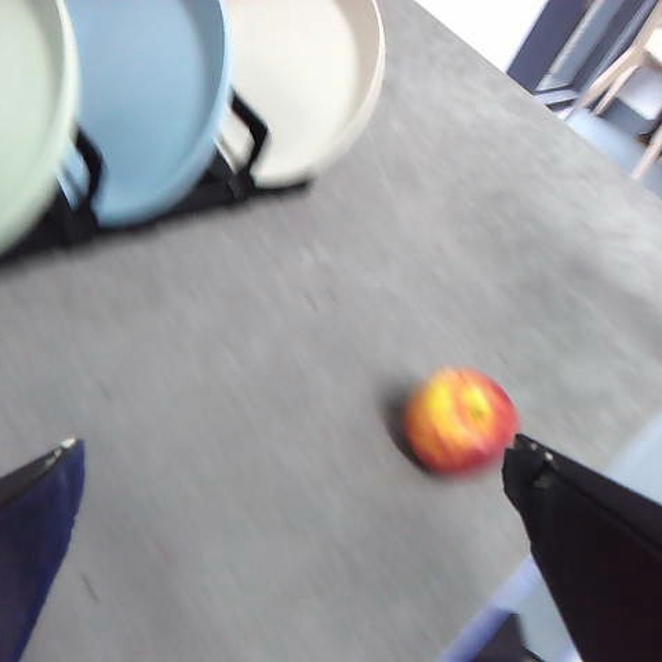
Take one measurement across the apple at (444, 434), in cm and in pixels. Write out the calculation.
Real size ~ 7.9 cm
Edges: (417, 462), (496, 383)
Apparent size = sqrt((496 - 417)**2 + (462 - 383)**2) = 112 px
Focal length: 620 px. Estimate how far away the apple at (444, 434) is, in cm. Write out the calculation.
Depth = focal length * real size / apparent size = 620 * 7.9 / 112 = 43.7 cm
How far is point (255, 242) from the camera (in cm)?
55.4
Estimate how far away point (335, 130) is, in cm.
54.6
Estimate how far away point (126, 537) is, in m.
0.360
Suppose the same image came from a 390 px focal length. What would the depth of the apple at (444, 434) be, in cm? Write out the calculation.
Depth = focal length * real size / apparent size = 390 * 7.9 / 112 = 27.5 cm
